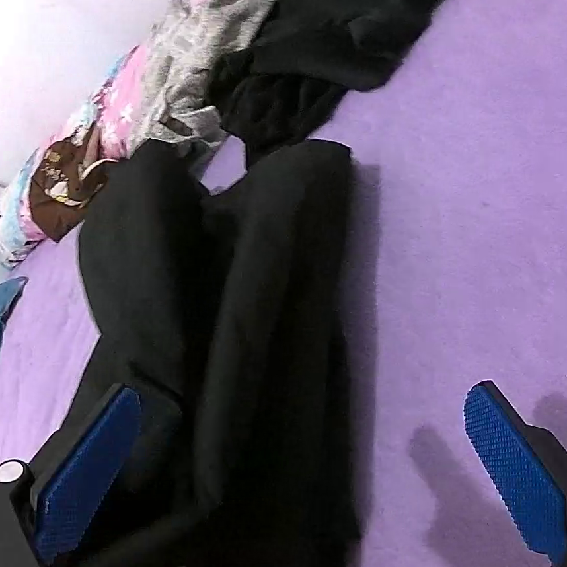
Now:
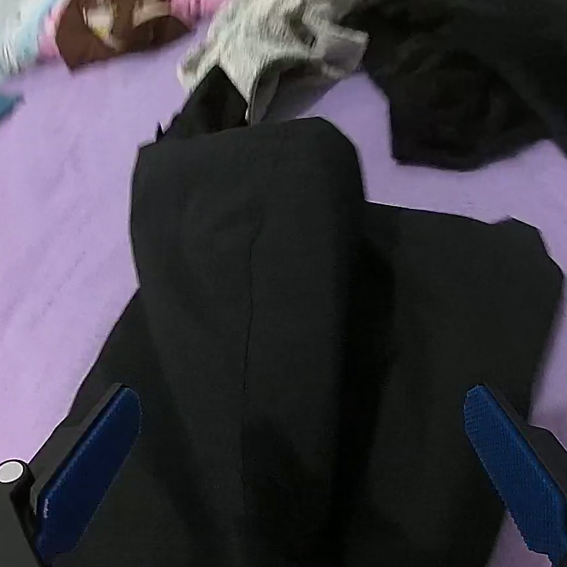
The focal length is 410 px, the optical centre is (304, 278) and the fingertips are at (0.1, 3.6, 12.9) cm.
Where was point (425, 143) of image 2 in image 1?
[260, 147]
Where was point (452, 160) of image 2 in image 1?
[281, 147]
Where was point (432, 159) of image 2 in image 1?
[270, 155]
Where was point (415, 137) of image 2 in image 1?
[253, 148]
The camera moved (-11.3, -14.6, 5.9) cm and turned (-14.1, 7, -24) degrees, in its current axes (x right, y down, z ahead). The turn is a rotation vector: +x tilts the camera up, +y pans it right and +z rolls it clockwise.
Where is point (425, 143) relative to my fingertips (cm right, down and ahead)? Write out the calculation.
Same point in image 1: (260, 147)
Lens distortion: noticeable, but triangulation still works here
Without the rotation = (260, 147) rotated by (14.1, -7, 24) degrees = (290, 5)
Parallax in y = 5 - 143 = -138 px
Pixels from centre = 5 - 278 = -273 px
Depth = (focal length · move down - pixels from centre · move ahead) / parallax = (410 · (-14.6) - (-273) · 5.9) / (-138) = (-5986 - (-1610.7)) / (-138) = -4375.3 / (-138) = 31.7 cm
Right of the camera ≈ 10.0 cm
Down from the camera ≈ -11.3 cm
Offset = (right, down, depth) - fingertips = (10.0, -11.3, 31.7) - (0.1, 3.6, 12.9) = (9.9, -14.9, 18.8) cm
Between the fingers? no
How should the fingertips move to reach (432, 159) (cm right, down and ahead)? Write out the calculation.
Same point in image 1: (270, 155)
Lens distortion: noticeable, but triangulation still works here
Without the rotation = (270, 155) rotated by (14.1, -7, 24) degrees = (296, 20)
Parallax in y = 20 - 159 = -139 px
Pixels from centre = 20 - 278 = -258 px
Depth = (focal length · move down - pixels from centre · move ahead) / parallax = (410 · (-14.6) - (-258) · 5.9) / (-139) = (-5986 - (-1522.2)) / (-139) = -4463.8 / (-139) = 32.1 cm
Right of the camera ≈ 10.7 cm
Down from the camera ≈ -10.0 cm
Offset = (right, down, depth) - fingertips = (10.7, -10.0, 32.1) - (0.1, 3.6, 12.9) = (10.6, -13.6, 19.2) cm
Between the fingers? no
